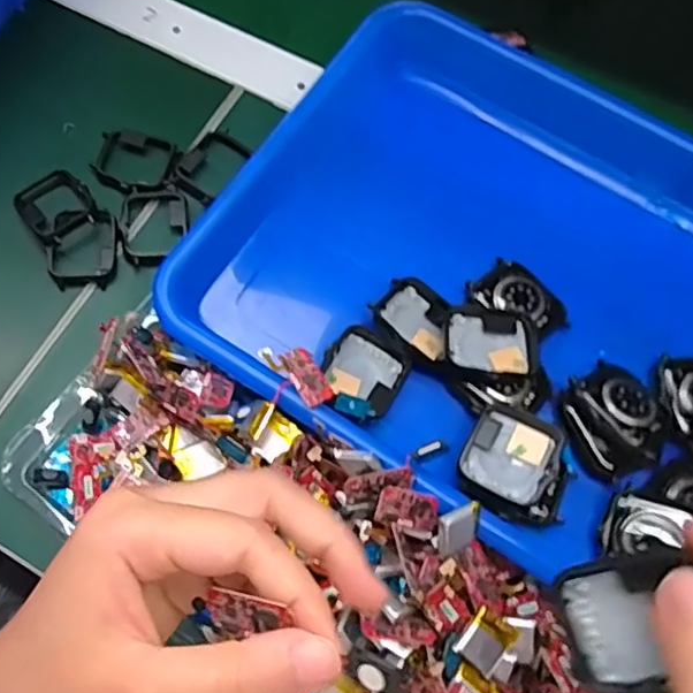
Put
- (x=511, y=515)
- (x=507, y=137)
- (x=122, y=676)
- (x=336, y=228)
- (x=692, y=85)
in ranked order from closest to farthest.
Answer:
1. (x=122, y=676)
2. (x=511, y=515)
3. (x=336, y=228)
4. (x=507, y=137)
5. (x=692, y=85)

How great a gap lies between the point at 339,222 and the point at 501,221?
0.342 feet

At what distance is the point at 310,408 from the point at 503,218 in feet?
0.648

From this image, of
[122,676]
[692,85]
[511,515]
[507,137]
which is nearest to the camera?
[122,676]

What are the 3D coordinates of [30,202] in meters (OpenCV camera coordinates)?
(-0.175, -0.080, 0.355)

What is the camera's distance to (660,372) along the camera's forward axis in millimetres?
360

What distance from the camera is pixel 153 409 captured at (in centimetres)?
30.4

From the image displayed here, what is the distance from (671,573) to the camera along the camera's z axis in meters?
0.205

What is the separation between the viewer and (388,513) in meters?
0.281

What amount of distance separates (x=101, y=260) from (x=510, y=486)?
0.770 feet

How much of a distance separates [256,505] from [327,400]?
101mm

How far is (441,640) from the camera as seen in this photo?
27.8 cm

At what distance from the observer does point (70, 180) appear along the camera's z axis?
1.210 ft

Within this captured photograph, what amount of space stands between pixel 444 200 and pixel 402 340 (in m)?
0.124

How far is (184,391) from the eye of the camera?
0.967 feet

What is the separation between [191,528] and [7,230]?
0.328 meters

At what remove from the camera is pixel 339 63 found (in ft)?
1.228

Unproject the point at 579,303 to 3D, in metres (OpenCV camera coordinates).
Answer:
(0.117, -0.022, 0.385)

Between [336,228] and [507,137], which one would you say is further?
[507,137]

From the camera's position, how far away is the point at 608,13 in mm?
1943

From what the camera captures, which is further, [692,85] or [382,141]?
[692,85]

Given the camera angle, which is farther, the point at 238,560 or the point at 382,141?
the point at 382,141

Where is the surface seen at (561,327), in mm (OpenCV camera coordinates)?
(101, -9, 360)
